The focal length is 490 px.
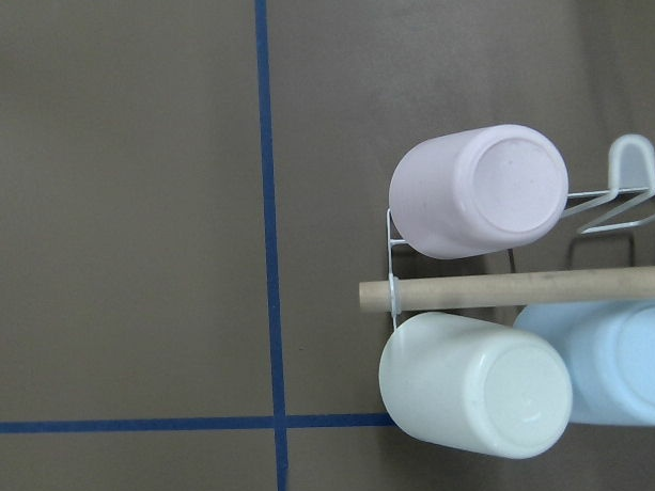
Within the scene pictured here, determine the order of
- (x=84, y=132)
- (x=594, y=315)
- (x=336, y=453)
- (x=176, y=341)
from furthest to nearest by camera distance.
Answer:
(x=84, y=132)
(x=176, y=341)
(x=336, y=453)
(x=594, y=315)

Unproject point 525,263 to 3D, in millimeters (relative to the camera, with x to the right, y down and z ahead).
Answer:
(148, 13, 372)

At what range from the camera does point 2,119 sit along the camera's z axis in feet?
1.483

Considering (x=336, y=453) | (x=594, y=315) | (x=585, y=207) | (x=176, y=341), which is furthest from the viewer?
(x=176, y=341)

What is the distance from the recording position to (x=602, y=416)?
22.4cm

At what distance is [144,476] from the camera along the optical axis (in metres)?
0.408

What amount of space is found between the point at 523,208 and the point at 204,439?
312mm

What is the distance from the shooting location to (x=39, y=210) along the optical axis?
0.440 meters

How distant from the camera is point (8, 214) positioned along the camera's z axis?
44.4 cm

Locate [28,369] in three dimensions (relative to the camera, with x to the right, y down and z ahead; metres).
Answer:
(-0.262, 0.109, 0.431)

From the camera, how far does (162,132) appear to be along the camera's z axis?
0.427m

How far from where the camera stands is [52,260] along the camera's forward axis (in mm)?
434

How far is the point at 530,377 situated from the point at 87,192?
0.385 meters

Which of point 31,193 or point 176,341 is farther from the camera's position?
point 31,193

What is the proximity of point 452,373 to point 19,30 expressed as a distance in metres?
0.487

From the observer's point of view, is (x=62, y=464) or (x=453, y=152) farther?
(x=62, y=464)

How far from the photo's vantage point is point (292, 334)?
0.397 meters

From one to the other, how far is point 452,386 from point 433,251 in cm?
8.3

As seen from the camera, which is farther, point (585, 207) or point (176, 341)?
point (176, 341)

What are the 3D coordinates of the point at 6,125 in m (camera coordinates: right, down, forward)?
(-0.294, -0.110, 0.451)

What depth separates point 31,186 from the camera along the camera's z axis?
44.2 centimetres

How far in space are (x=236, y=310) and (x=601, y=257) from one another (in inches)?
11.12

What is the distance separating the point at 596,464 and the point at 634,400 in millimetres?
187
